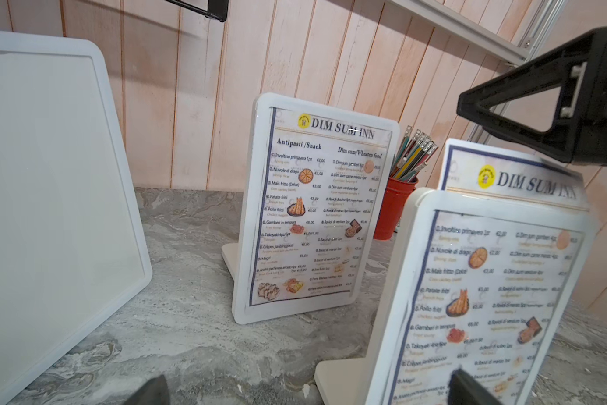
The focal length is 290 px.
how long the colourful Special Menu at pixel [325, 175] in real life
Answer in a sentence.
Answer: Measured end to end, the colourful Special Menu at pixel [325, 175] is approximately 18.4 centimeters.
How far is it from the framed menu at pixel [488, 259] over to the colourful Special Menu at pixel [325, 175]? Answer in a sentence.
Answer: The 3D distance between the framed menu at pixel [488, 259] and the colourful Special Menu at pixel [325, 175] comes to 15.2 centimeters.
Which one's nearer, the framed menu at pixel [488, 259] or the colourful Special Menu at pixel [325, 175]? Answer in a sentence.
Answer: Comparing the framed menu at pixel [488, 259] and the colourful Special Menu at pixel [325, 175], the smaller distance from the camera belongs to the framed menu.
